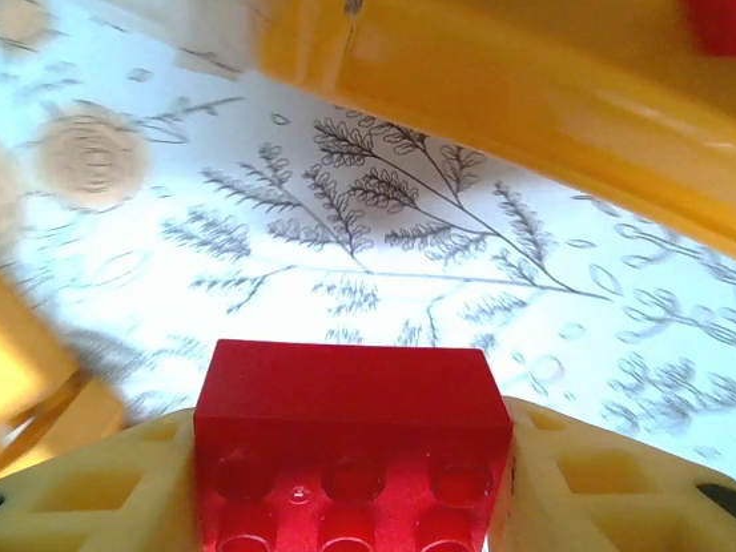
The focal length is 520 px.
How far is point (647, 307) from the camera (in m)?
0.141
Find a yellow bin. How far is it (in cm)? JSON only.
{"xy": [523, 36], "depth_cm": 8.0}
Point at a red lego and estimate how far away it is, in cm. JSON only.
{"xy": [337, 448], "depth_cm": 7.7}
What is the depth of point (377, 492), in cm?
8.0
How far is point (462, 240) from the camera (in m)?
0.137
